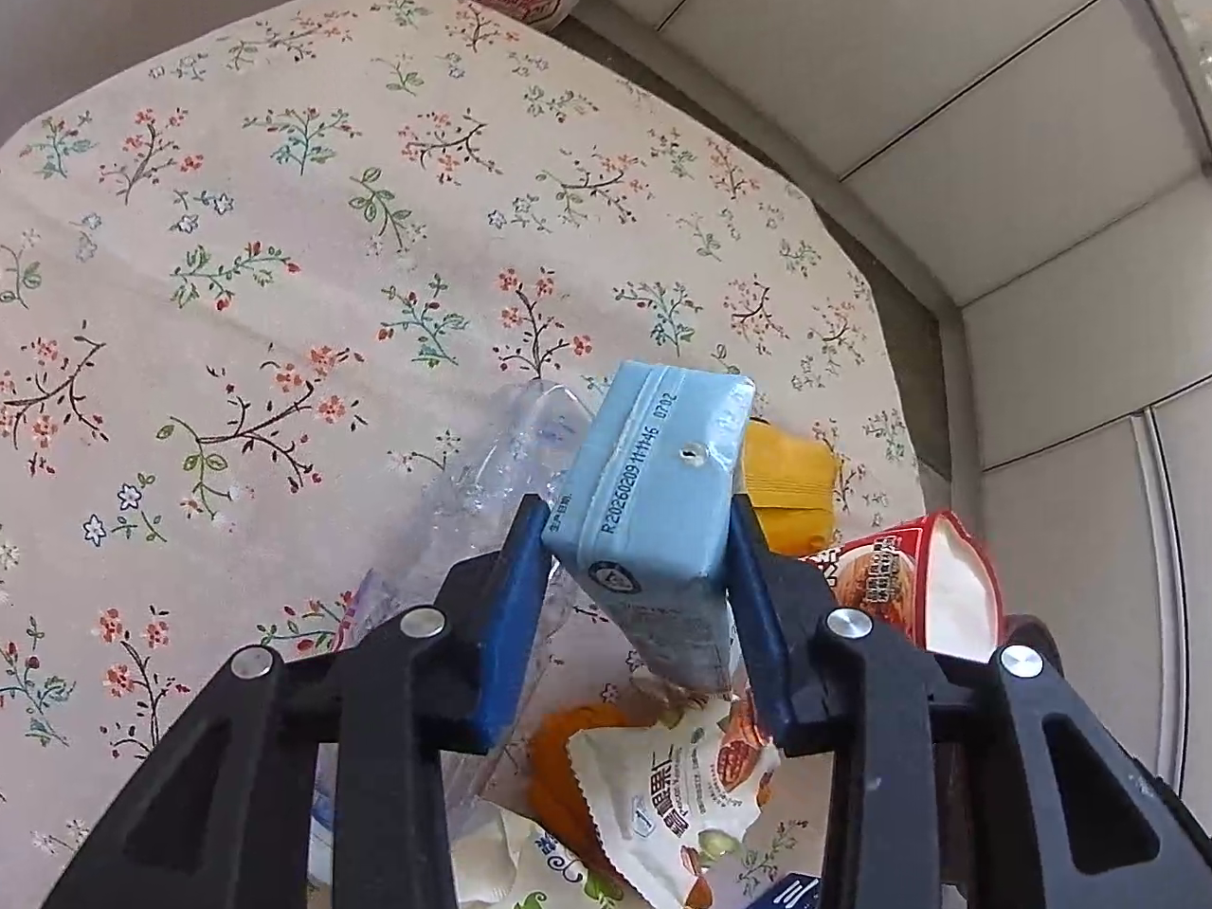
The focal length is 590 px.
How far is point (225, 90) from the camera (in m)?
0.20
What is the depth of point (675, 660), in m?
0.15
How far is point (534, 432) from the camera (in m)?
0.23
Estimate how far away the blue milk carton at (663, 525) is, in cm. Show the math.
Real size ≈ 3.4 cm
Opposite edges: (551, 513), (728, 532)
Apparent size = √((728 − 551)² + (532 − 513)²) = 178 px
Distance from the camera = focal length × real size / apparent size = 590 × 3.4 / 178 = 11.3 cm
